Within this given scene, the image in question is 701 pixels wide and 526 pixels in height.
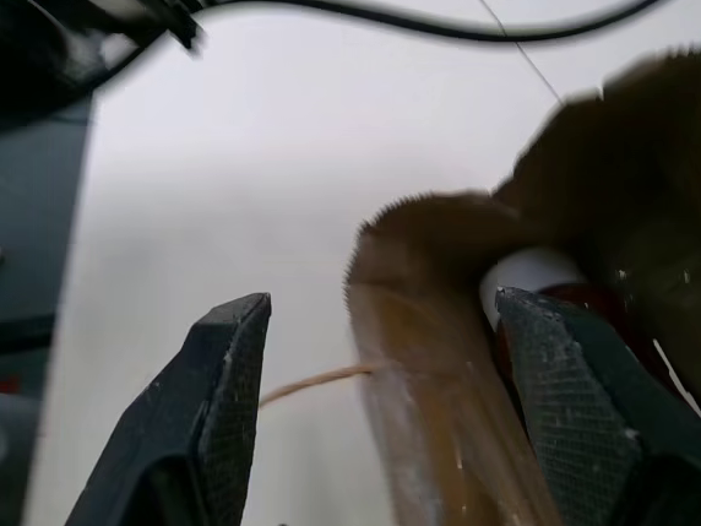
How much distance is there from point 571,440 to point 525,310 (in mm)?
25

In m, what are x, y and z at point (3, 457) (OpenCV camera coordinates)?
(-0.237, 0.133, 0.318)

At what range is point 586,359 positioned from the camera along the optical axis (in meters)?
0.07

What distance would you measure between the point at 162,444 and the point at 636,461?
0.06 metres

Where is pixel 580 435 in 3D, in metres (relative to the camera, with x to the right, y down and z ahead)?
(0.033, 0.025, 0.070)

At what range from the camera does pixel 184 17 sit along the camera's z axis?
0.499ft

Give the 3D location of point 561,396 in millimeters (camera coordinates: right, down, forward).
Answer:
(33, 21, 75)

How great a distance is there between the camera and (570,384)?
0.239 ft

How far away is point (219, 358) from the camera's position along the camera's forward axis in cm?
7.0

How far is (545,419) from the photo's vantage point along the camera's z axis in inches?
3.20

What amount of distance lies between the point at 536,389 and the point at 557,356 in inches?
0.41

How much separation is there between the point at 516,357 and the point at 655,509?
1.60 inches

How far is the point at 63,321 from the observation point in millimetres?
256

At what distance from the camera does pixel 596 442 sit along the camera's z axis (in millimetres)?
66

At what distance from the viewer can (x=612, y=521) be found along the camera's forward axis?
64 millimetres

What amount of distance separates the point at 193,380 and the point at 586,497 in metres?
0.06

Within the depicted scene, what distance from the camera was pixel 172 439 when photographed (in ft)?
0.19
